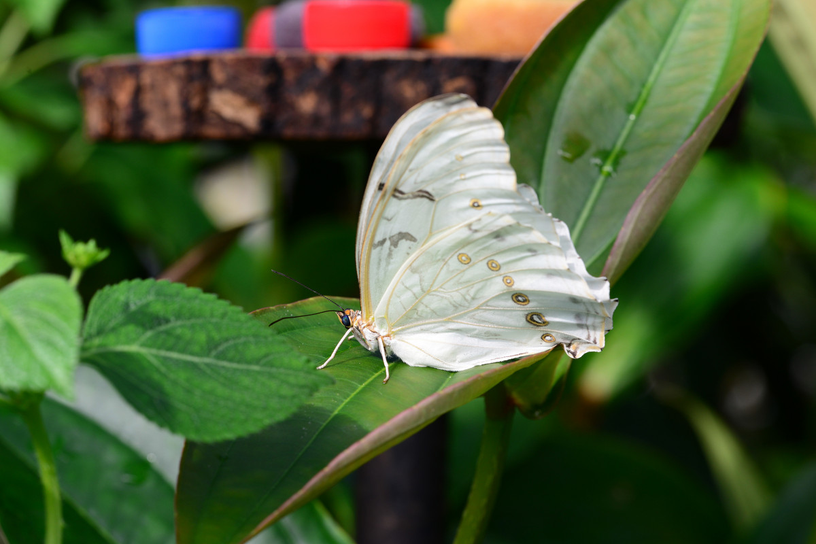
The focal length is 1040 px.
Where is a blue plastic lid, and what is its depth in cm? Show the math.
Pixel: (188, 29)
Opposite edges: (136, 33), (240, 25)
Size in the image = sqrt((240 - 136)^2 + (33 - 25)^2) = 104 px
Physical size: about 4.3 cm
Depth = focal length * physical size / size in the image = 1040 * 4.3 / 104 = 43.0 cm
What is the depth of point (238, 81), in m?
0.356
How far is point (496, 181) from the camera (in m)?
0.277
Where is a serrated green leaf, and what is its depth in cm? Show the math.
Pixel: (194, 360)
Opposite edges: (86, 319), (302, 402)
Size in the image = sqrt((302 - 86)^2 + (402 - 319)^2) = 231 px
Physical size: about 4.9 cm
Depth = focal length * physical size / size in the image = 1040 * 4.9 / 231 = 22.1 cm
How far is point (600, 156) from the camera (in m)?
0.287
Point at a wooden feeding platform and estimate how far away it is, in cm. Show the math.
Pixel: (275, 92)
Opposite edges: (82, 102), (510, 76)
Size in the image = sqrt((510 - 82)^2 + (102 - 76)^2) = 429 px
Physical size: about 14.8 cm
Depth = focal length * physical size / size in the image = 1040 * 14.8 / 429 = 35.9 cm
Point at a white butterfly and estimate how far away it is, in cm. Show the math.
Pixel: (465, 251)
Opposite edges: (392, 129), (529, 354)
Size in the image = sqrt((529 - 392)^2 + (354 - 129)^2) = 263 px
Physical size: about 7.5 cm
Depth = focal length * physical size / size in the image = 1040 * 7.5 / 263 = 29.7 cm
